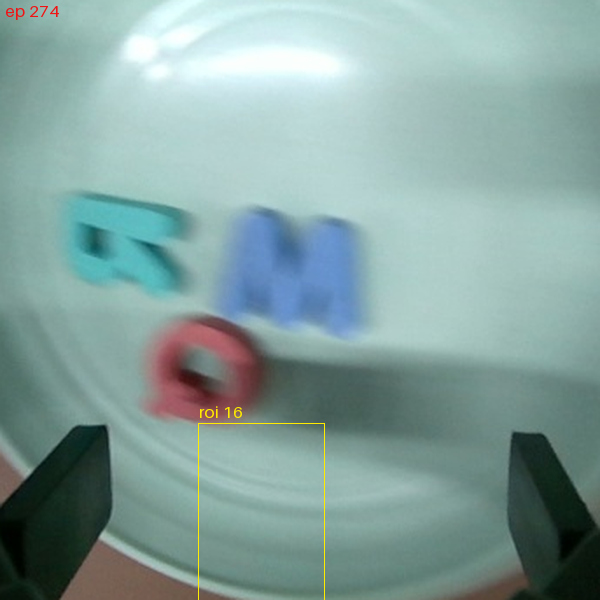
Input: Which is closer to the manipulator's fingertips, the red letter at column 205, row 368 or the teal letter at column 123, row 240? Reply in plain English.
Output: My pick is the red letter.
